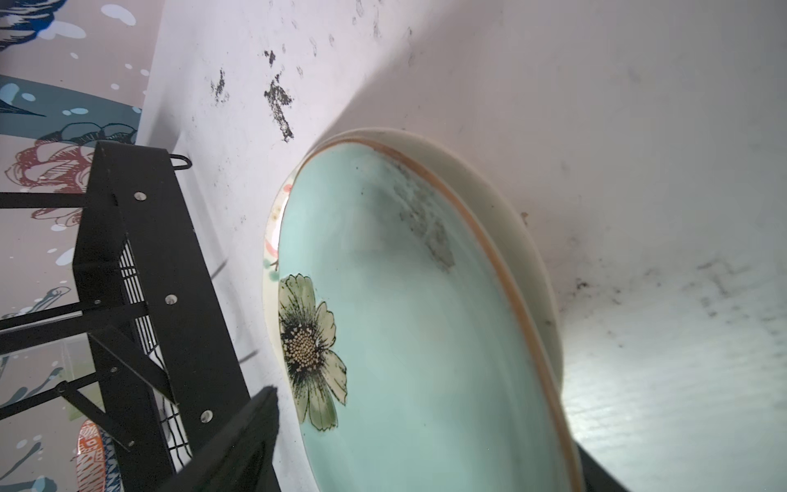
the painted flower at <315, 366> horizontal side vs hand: Left
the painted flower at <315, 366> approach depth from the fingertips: 7 cm
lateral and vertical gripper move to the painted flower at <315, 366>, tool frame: Left 5 cm and down 7 cm
